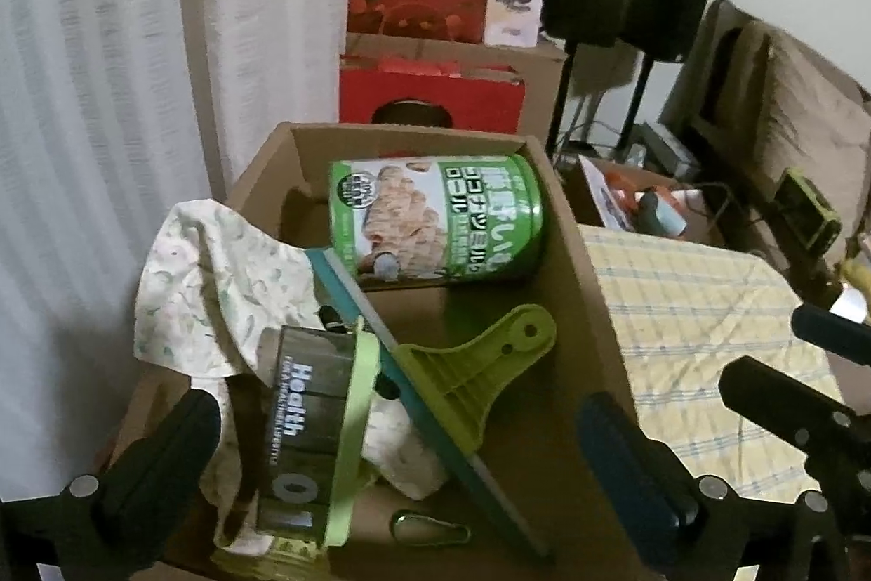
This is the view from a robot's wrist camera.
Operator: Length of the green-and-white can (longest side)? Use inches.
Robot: Somewhere around 5.7in.
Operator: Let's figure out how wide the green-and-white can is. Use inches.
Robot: roughly 3.5in
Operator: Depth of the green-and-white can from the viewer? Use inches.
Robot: 11.0in from the camera.
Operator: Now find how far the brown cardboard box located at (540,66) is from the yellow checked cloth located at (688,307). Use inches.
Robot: I'd say 18.2in.
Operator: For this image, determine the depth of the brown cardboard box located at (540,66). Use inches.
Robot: 24.7in, roughly.
